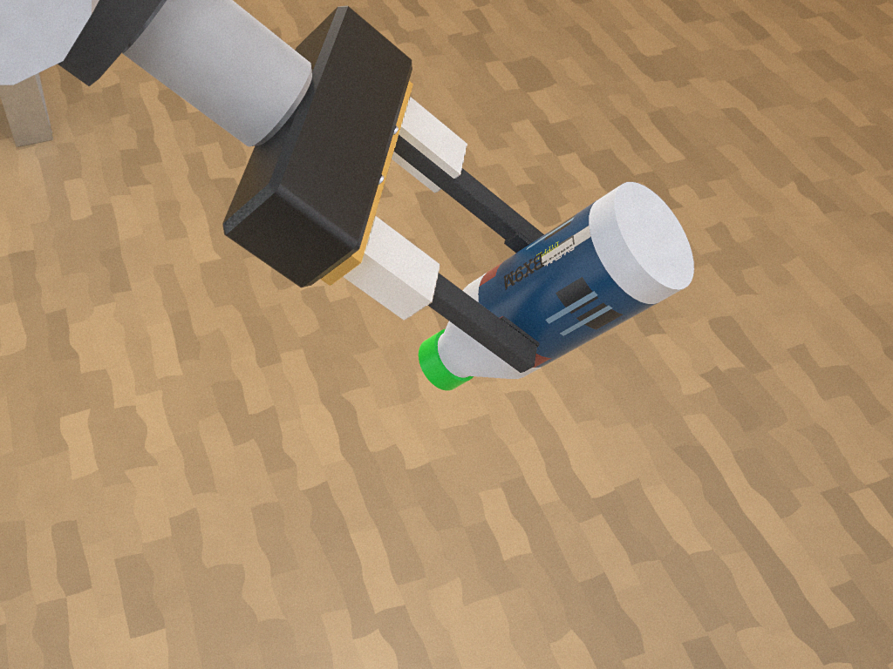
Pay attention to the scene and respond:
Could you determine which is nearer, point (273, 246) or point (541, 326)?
point (273, 246)

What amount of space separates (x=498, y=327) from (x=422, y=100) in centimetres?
238.4

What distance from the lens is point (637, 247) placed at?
491mm

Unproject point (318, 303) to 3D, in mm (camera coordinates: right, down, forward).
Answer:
(-258, -62, 2281)

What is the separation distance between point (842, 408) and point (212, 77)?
1.83 meters

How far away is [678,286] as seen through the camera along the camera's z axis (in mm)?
502

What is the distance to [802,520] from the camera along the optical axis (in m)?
1.89

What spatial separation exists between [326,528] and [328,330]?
47.9 cm

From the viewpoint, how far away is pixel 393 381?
2122mm

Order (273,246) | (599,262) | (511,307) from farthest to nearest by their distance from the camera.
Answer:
(511,307)
(599,262)
(273,246)

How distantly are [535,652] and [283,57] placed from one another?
139.5 cm

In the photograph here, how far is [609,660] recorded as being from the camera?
1700 mm

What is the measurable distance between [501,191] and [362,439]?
78.7cm

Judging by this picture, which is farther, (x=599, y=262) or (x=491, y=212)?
(x=491, y=212)

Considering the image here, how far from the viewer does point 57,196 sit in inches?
100.20

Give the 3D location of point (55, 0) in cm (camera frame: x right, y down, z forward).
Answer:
(-13.7, -11.7, 39.6)

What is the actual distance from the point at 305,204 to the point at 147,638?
1.45m

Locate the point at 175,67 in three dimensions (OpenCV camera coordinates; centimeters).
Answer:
(-10.8, -10.6, 45.0)

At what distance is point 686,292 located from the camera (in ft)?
7.55

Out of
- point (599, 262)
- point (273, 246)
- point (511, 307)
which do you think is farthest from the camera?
point (511, 307)

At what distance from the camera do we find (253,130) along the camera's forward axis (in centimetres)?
46.9

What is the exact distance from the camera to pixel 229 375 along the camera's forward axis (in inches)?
84.06
